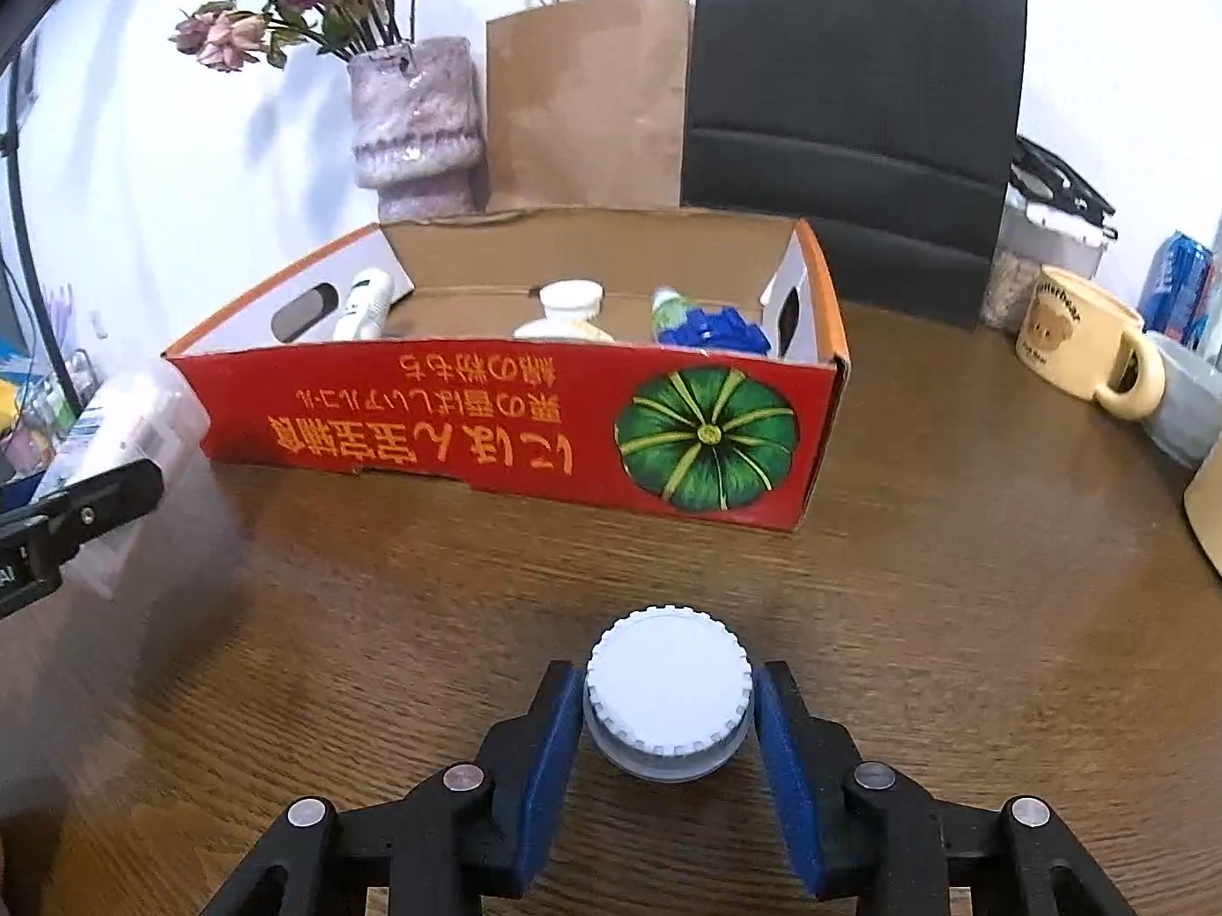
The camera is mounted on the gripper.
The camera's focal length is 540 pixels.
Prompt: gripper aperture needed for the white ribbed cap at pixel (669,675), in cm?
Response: 3.5 cm

